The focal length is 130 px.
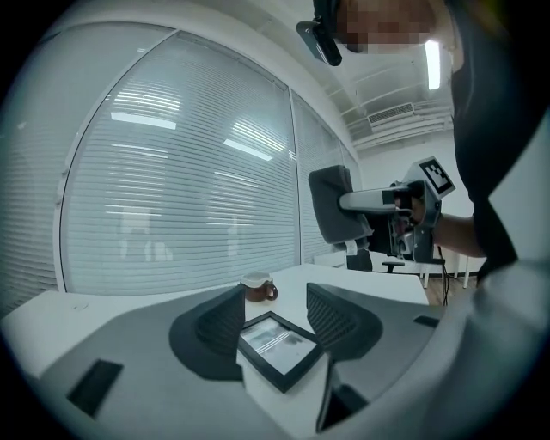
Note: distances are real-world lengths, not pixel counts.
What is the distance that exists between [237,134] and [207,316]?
0.703 m

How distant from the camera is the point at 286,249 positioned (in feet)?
2.409

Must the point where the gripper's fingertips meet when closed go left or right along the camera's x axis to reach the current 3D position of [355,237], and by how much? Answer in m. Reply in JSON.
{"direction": "right", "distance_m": 0.111}

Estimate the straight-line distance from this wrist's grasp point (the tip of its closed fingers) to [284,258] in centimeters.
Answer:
62.8

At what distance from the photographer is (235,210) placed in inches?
21.15

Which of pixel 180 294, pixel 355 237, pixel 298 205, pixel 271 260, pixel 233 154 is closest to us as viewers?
pixel 355 237

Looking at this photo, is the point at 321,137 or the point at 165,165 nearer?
the point at 165,165

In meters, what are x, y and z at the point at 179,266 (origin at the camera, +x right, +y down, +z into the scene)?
(-0.326, 0.161, 0.374)

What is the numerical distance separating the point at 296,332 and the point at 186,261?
40.5 centimetres

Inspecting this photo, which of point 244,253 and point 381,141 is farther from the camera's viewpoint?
point 381,141

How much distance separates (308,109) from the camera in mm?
1092

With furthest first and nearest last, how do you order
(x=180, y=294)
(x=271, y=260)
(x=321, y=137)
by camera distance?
(x=321, y=137), (x=271, y=260), (x=180, y=294)

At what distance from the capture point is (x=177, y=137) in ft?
1.240

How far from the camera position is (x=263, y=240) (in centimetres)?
62.8

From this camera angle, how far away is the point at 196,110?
418 mm

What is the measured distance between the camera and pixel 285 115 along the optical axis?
2.691ft

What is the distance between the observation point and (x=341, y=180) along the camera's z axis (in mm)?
168

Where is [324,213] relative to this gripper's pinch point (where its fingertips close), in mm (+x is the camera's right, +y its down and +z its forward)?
(72, -64, 87)

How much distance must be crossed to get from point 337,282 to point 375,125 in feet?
9.290

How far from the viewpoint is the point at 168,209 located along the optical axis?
368 millimetres

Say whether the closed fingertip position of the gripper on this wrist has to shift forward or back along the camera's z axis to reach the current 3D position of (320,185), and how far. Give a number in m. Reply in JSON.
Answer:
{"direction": "forward", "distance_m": 0.081}

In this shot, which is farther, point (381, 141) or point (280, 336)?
point (381, 141)

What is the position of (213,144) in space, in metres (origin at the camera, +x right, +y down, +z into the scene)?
(-0.258, -0.322, 0.478)

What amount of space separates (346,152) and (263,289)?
7.495 ft

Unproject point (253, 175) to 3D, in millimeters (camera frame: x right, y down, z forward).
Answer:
(-98, -218, 610)

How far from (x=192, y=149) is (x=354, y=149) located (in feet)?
9.801

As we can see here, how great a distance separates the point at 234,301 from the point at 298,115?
1325 mm
